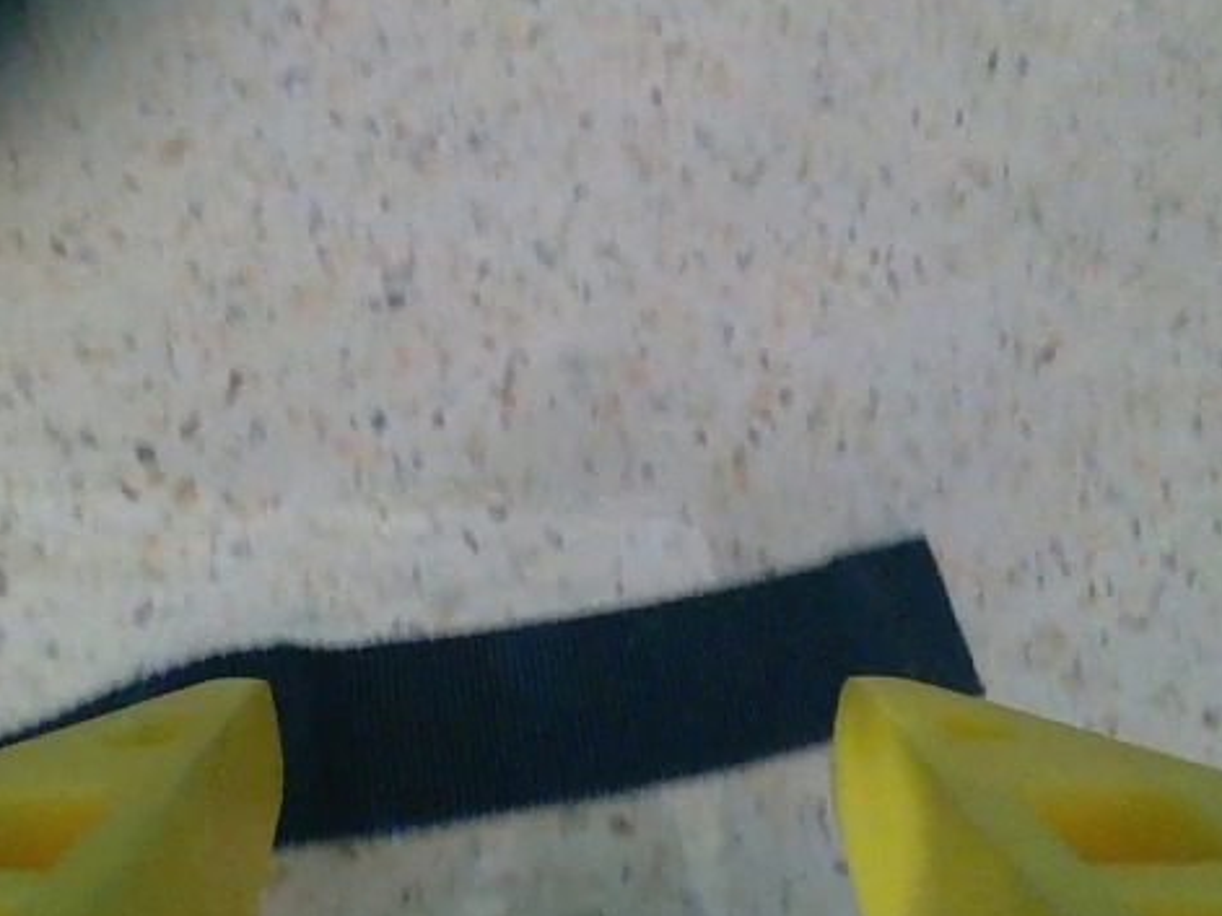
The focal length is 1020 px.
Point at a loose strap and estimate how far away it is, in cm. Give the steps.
Location: (590, 699)
Endpoints: (317, 646), (350, 840)
Size in pixels = √((350 - 317)² + (840 - 646)²) = 197 px
Physical size ≈ 2.5 cm
Depth = focal length × physical size / size in pixels = 1020 × 2.5 / 197 = 12.9 cm
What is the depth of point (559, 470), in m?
0.15
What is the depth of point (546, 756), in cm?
13.5
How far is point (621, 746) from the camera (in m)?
0.14
